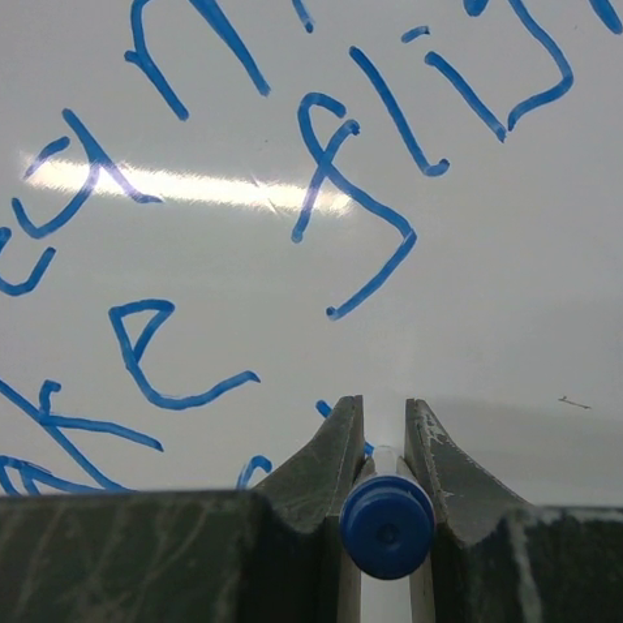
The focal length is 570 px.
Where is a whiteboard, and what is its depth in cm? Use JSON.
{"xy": [605, 254], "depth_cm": 17.6}
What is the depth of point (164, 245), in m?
0.18
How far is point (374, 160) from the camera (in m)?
0.18
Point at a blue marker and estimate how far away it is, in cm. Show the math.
Pixel: (386, 519)
Edges: (362, 569), (414, 480)
Apparent size = √((414 − 362)² + (569 − 480)²) = 103 px
Real size ≈ 1.4 cm
Distance from the camera = focal length × real size ÷ apparent size = 570 × 1.4 ÷ 103 = 7.7 cm
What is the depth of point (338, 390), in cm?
18.4
